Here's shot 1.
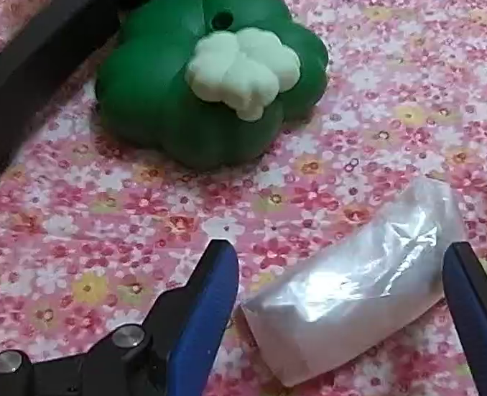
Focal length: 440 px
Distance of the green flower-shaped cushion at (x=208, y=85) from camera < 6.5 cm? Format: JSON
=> {"result": false}
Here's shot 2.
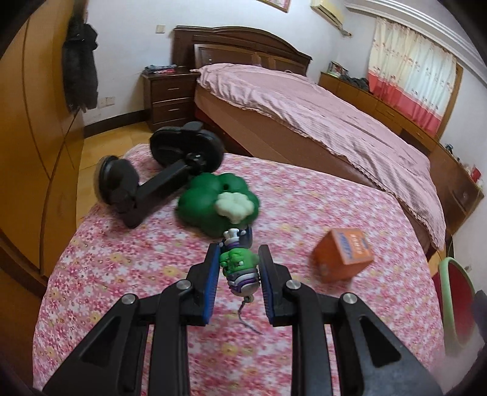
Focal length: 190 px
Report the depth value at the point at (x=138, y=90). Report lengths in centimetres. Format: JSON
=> {"result_cm": 132.5}
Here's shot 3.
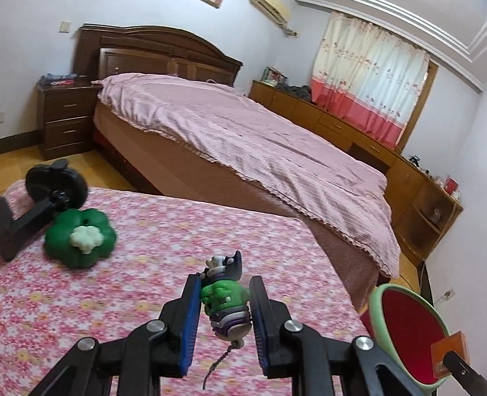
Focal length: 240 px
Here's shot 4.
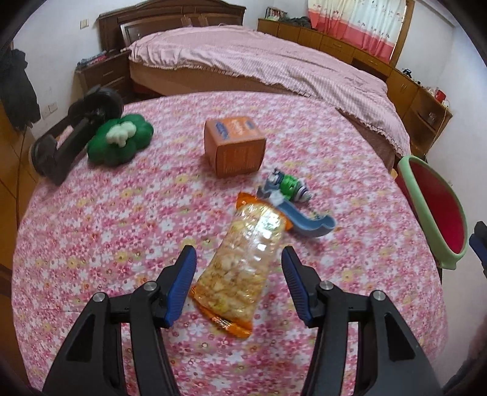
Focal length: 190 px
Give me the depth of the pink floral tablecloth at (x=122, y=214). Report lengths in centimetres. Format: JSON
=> {"result_cm": 15.1}
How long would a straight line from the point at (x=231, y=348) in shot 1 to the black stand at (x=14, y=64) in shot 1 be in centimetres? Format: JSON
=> {"result_cm": 12.5}
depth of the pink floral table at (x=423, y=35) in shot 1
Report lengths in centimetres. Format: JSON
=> {"result_cm": 19.5}
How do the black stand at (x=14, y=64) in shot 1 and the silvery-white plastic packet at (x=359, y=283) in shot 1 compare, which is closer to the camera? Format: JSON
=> {"result": "silvery-white plastic packet"}
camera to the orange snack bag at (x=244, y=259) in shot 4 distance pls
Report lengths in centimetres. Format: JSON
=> {"result_cm": 12.2}
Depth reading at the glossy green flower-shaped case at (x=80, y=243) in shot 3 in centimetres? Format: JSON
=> {"result_cm": 19.9}
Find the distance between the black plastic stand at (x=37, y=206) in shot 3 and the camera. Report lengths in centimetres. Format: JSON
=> {"result_cm": 20.0}
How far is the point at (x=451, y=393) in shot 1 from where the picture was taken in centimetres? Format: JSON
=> {"result_cm": 11.6}
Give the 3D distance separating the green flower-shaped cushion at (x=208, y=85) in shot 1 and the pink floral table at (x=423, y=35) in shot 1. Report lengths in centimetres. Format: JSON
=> {"result_cm": 12.3}
